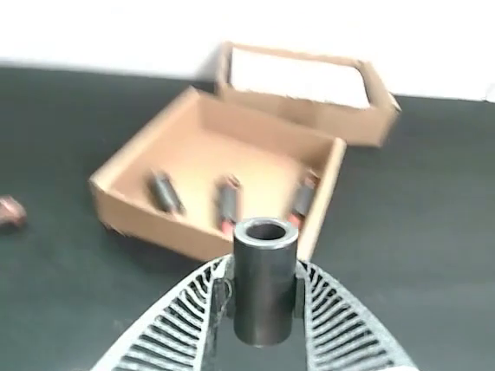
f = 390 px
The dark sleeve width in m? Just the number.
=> 0.019
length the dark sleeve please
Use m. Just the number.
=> 0.041
